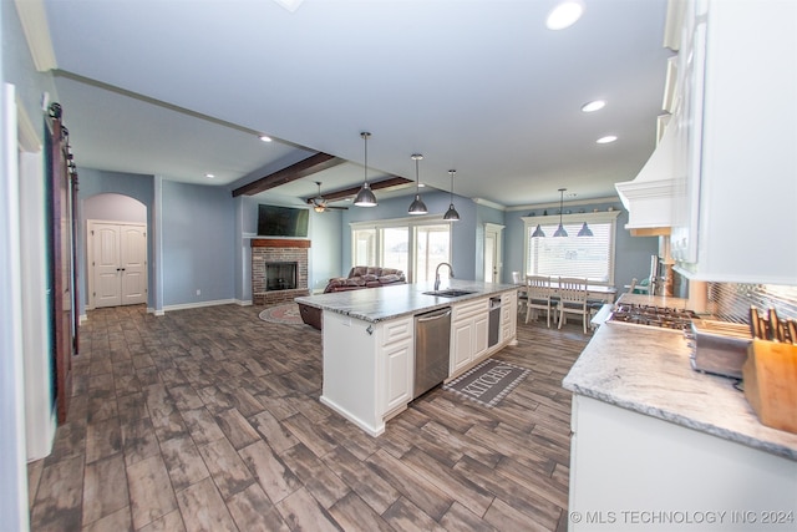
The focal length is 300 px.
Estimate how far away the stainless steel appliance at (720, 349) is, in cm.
117.6
